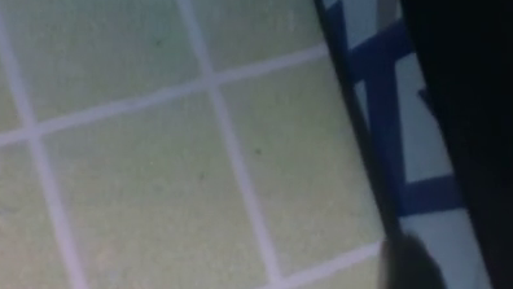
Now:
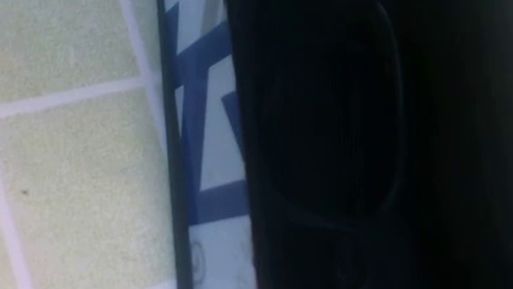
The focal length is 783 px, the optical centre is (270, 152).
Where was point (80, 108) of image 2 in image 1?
[302, 69]
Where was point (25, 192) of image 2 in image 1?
[258, 151]
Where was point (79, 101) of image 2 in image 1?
[301, 63]
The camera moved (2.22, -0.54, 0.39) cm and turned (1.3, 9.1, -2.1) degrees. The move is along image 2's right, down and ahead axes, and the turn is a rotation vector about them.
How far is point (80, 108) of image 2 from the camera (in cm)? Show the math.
Match in image 1: (302, 69)
Lens distortion: small
Corrected for the turn = (302, 69) rotated by (-1.3, -9.1, 2.1) degrees = (180, 85)
Shift in x = 180 - 80 = 100 px
Pixels from centre = 180 - 270 = -90 px
Depth = (focal length * move right - pixels from centre * move ahead) / shift = (783 * 2.22 - (-90) * 0.39) / 100 = (1738.26 - (-35.1)) / 100 = 1773.36 / 100 = 17.7 cm
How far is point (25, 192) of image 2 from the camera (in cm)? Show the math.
Match in image 1: (258, 151)
Lens distortion: small
Corrected for the turn = (258, 151) rotated by (-1.3, -9.1, 2.1) degrees = (132, 166)
Shift in x = 132 - 25 = 107 px
Pixels from centre = 132 - 270 = -138 px
Depth = (focal length * move right - pixels from centre * move ahead) / shift = (783 * 2.22 - (-138) * 0.39) / 107 = (1738.26 - (-53.82)) / 107 = 1792.08 / 107 = 16.7 cm
